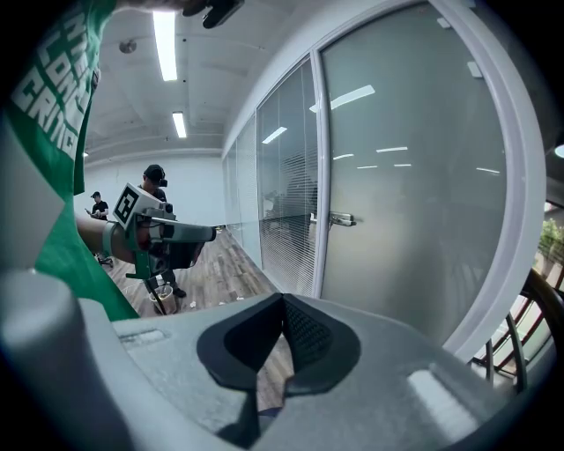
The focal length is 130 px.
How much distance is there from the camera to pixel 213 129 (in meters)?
3.576

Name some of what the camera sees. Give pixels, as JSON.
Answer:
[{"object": "door", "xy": [424, 167]}]

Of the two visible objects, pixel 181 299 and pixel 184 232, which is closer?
pixel 184 232

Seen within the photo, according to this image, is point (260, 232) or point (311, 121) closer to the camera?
point (311, 121)

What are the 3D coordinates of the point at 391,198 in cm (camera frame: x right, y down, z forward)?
(52.4, -13.1, 52.9)

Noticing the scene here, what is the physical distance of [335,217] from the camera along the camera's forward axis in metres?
0.828

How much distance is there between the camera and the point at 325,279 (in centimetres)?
97.5

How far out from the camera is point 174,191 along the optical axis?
3.575m

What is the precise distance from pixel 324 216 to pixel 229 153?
3270 millimetres

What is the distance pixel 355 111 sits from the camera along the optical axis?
0.564 metres

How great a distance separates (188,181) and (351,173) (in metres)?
4.808

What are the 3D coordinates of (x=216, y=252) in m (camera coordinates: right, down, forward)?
(-1.497, 0.601, 2.794)

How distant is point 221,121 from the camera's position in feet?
11.201

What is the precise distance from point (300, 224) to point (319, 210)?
25.9 centimetres

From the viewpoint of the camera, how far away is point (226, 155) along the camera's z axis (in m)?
3.429

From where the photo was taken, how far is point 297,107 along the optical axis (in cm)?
90.0

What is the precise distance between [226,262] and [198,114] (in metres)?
4.180
